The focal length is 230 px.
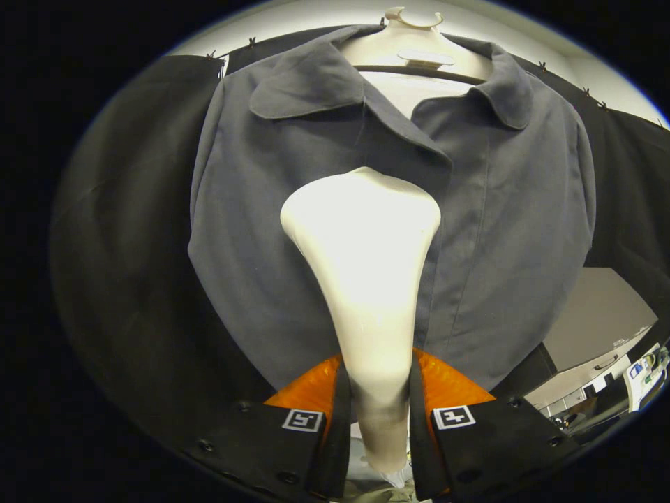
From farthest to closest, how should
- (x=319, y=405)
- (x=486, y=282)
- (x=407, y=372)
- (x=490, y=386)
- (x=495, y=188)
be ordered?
1. (x=490, y=386)
2. (x=486, y=282)
3. (x=495, y=188)
4. (x=407, y=372)
5. (x=319, y=405)

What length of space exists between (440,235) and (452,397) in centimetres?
15.0

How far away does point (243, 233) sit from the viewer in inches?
7.74

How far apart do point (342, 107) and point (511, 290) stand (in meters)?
0.27

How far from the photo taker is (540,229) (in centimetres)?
16.9

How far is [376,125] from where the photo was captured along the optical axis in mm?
149

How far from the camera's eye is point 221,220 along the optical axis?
19.5cm

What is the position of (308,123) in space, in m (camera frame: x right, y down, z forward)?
(-0.026, -0.116, 0.155)

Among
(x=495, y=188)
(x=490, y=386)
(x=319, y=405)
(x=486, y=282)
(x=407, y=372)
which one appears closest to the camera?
(x=319, y=405)

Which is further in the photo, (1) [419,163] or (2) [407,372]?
(1) [419,163]

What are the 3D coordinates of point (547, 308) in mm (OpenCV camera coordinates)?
(277, 86, 195)

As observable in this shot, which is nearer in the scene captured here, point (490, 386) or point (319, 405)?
point (319, 405)

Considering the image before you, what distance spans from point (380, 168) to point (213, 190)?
5.94 inches

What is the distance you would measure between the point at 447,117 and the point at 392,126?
0.06 meters

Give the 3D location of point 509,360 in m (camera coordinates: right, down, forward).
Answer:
(0.253, 0.191, 0.229)

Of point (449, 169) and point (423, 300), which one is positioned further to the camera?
point (423, 300)

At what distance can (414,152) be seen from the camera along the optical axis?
154mm

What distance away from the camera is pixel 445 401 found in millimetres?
69

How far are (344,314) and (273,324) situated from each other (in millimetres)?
136

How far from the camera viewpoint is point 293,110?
0.479 ft

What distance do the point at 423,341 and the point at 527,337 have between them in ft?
0.54

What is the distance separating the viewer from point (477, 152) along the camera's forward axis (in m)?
0.15

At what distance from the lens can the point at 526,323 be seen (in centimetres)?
20.8
